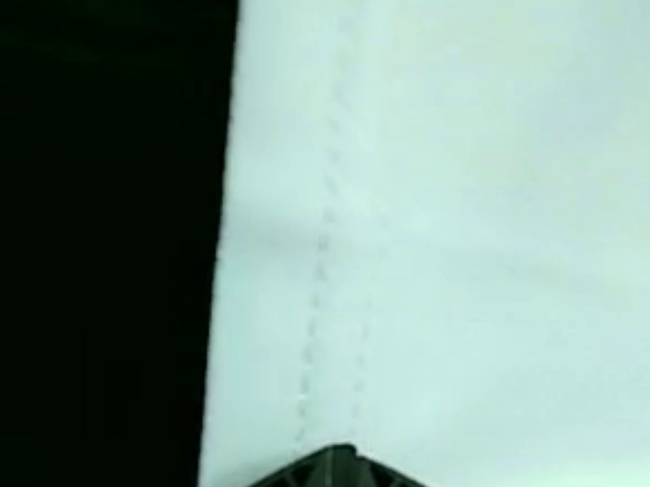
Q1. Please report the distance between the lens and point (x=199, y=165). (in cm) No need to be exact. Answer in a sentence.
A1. The z-distance from the camera to point (x=199, y=165) is 15 centimeters.

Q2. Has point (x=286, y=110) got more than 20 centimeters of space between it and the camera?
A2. No

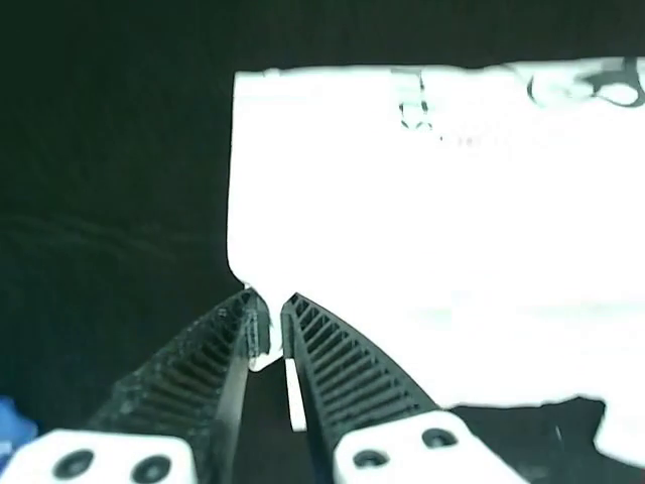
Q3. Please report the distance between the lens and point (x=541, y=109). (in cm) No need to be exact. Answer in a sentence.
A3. The z-distance from the camera to point (x=541, y=109) is 18 centimeters.

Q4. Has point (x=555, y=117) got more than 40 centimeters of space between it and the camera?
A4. No

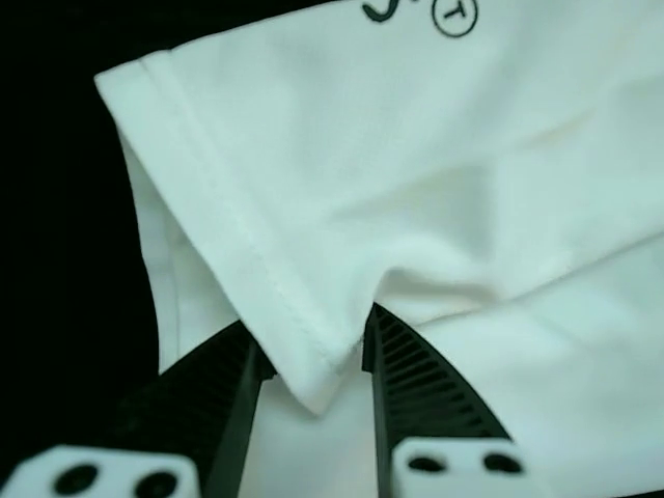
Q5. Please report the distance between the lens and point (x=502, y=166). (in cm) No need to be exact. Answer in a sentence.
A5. The z-distance from the camera to point (x=502, y=166) is 14 centimeters.

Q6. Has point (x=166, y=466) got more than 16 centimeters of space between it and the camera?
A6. No

